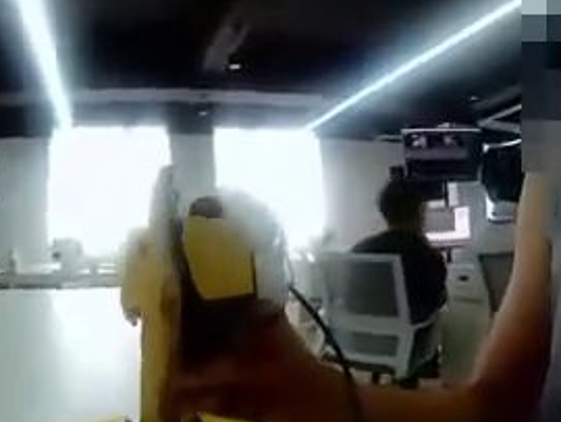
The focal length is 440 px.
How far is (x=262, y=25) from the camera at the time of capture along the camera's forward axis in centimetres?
353.6

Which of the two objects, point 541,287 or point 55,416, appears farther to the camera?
point 55,416

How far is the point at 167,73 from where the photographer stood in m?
4.318

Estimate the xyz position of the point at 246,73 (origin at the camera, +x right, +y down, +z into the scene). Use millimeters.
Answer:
(-326, -1451, 4510)

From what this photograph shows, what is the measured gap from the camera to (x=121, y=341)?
77.2 cm

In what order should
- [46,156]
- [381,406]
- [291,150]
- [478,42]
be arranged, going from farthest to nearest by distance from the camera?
1. [291,150]
2. [46,156]
3. [478,42]
4. [381,406]

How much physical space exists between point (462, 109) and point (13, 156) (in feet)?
18.091

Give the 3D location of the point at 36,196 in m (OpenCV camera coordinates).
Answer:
(-2.708, -0.174, 4.375)

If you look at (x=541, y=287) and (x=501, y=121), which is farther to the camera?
(x=501, y=121)

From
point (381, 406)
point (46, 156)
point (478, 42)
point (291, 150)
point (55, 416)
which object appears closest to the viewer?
point (381, 406)

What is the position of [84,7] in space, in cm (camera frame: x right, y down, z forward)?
(-145.6, -162.1, 292.4)

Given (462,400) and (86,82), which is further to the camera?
(86,82)

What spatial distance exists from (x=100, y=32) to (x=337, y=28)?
2.051 m

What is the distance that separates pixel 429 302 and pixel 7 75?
417.2 centimetres

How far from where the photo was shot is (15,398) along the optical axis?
41.2 centimetres

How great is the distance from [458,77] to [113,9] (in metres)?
3.537

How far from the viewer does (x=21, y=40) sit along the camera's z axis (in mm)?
3077

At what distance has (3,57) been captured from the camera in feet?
10.653

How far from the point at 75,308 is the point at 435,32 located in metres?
3.706

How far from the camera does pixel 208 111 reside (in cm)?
517.1

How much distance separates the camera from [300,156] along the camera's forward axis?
5415mm

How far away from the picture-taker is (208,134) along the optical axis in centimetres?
515.7

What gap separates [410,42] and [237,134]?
7.774 feet
